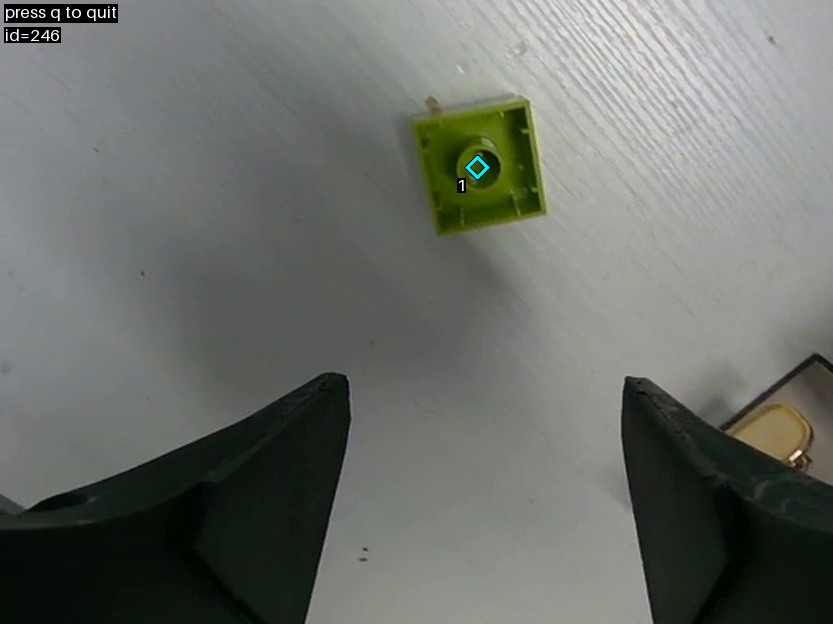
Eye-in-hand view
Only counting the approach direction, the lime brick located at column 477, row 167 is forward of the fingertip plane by 0.063 m.
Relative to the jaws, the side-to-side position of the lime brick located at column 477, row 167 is 0.003 m to the left.
